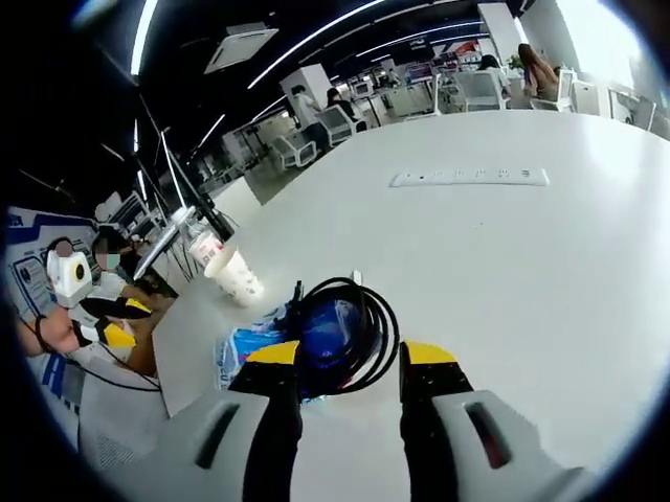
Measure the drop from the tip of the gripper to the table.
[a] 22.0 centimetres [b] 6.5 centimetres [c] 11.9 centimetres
[b] 6.5 centimetres
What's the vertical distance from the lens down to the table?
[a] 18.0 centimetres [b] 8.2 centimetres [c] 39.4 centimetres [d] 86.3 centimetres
[a] 18.0 centimetres
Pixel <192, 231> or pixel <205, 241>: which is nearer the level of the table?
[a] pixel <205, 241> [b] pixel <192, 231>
[a] pixel <205, 241>
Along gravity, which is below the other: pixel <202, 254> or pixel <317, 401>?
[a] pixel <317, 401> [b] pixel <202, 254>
[a] pixel <317, 401>
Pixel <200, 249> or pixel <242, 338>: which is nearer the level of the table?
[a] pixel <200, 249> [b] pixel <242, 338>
[b] pixel <242, 338>
